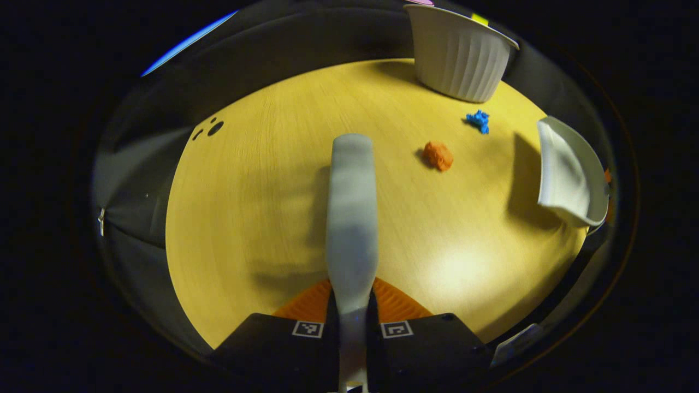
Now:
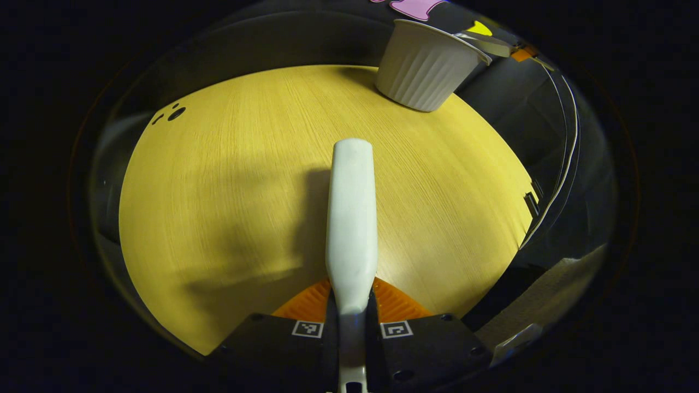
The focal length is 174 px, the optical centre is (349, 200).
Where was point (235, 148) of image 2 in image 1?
[271, 157]
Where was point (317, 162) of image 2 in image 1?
hidden
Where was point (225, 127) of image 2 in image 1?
[262, 139]
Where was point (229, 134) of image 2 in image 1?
[265, 144]
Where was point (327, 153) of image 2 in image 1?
hidden
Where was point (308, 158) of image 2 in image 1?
hidden
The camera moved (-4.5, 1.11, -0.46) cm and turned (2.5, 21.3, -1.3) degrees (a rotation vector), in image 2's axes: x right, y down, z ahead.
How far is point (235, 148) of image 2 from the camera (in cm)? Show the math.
In image 1: (271, 157)
Lens distortion: too large to triangulate
Depth: about 19.1 cm
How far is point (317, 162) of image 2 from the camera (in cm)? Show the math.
In image 1: hidden, so can't triangulate
Depth: about 21.1 cm
